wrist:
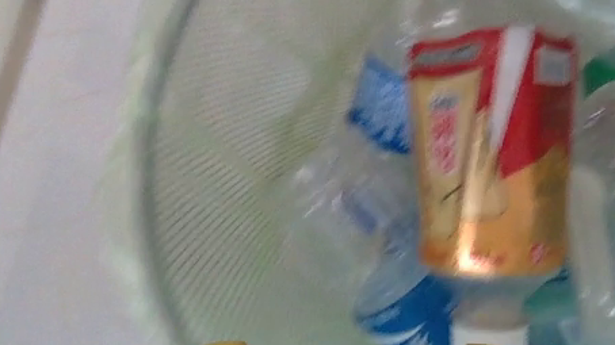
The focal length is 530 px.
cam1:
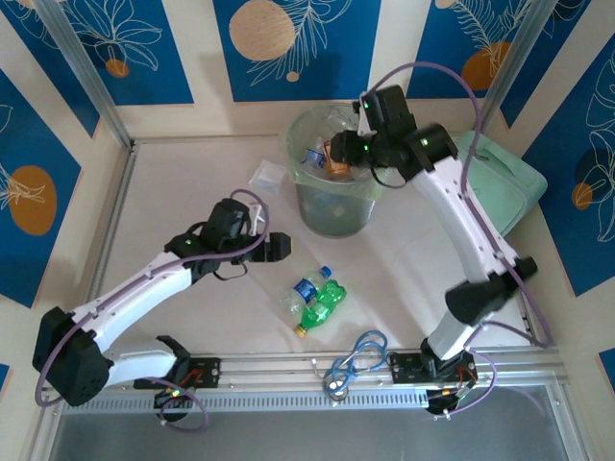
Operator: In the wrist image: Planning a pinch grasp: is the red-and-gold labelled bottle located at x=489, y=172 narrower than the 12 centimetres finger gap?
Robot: yes
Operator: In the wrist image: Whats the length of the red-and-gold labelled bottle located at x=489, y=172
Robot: 9.0 centimetres
